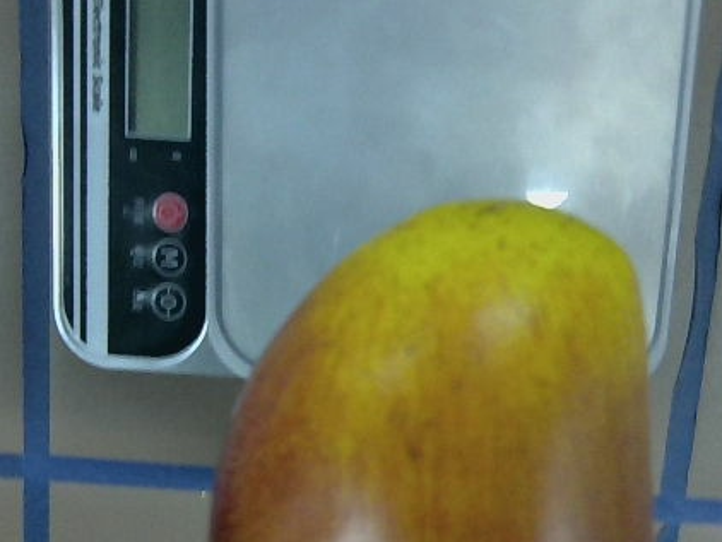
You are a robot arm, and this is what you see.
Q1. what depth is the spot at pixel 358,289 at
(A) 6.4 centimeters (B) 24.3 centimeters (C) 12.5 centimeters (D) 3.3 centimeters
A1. C

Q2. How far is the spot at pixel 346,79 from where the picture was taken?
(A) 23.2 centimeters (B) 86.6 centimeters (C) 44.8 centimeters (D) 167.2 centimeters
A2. A

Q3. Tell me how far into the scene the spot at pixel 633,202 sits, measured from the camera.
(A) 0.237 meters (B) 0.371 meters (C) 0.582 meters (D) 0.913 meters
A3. A

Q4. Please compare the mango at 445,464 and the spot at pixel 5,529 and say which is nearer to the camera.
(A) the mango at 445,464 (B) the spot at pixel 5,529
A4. A

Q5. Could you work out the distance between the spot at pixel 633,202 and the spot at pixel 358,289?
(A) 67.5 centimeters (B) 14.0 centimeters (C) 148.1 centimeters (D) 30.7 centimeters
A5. B

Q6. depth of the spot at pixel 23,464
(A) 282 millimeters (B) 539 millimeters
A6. A

